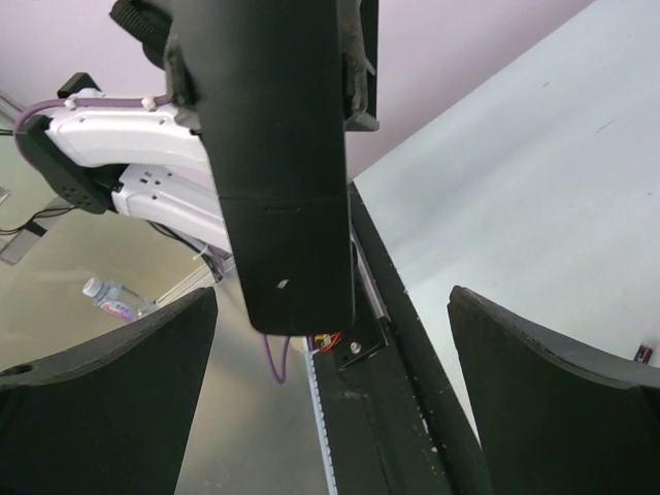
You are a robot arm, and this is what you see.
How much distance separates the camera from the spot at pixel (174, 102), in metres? 0.098 metres.
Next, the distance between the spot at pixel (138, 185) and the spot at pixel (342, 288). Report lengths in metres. 0.390 metres.
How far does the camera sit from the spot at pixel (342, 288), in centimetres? 12.8 centimetres.
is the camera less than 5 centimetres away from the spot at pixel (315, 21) Nope.
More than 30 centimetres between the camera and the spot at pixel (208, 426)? Yep.
